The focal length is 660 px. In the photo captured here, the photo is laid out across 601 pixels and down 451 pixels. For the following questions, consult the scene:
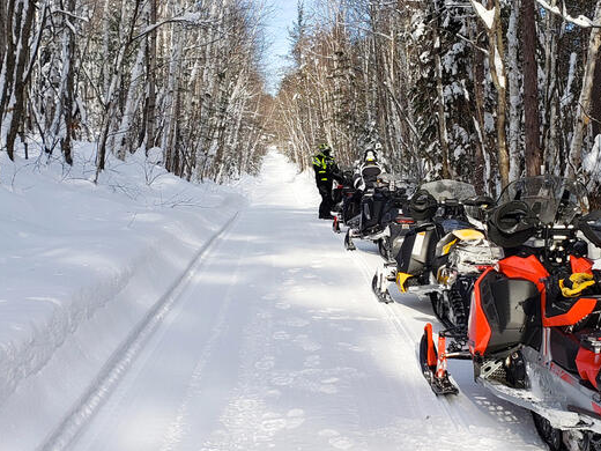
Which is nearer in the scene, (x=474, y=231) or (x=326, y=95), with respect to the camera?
(x=474, y=231)

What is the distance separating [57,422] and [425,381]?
248 cm

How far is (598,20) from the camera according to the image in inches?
358

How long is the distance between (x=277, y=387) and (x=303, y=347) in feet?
3.14

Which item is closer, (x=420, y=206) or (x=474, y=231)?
(x=474, y=231)

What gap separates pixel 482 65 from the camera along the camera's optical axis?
1652cm

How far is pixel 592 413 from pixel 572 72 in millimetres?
16343

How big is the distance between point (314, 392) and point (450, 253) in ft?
8.01

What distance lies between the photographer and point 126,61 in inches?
701

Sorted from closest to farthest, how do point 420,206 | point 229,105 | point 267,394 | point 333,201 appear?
1. point 267,394
2. point 420,206
3. point 333,201
4. point 229,105

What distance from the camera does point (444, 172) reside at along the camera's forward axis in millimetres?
16421

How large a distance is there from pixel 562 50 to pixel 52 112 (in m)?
19.9

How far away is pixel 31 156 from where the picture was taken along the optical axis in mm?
15318

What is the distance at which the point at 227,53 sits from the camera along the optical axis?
27413 millimetres

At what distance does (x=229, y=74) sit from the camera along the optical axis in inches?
1199

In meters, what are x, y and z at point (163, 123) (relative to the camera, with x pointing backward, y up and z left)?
(-22.60, 3.51, 4.69)

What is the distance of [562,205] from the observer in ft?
13.9

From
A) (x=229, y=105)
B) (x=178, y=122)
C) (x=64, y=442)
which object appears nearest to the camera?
(x=64, y=442)

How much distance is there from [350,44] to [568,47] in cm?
1231

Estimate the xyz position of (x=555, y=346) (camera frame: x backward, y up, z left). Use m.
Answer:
(-3.44, -0.64, -1.35)

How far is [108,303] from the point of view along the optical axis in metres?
6.07

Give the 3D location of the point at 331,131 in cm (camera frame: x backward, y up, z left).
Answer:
(-4154, 599, -195)

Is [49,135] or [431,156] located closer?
[49,135]
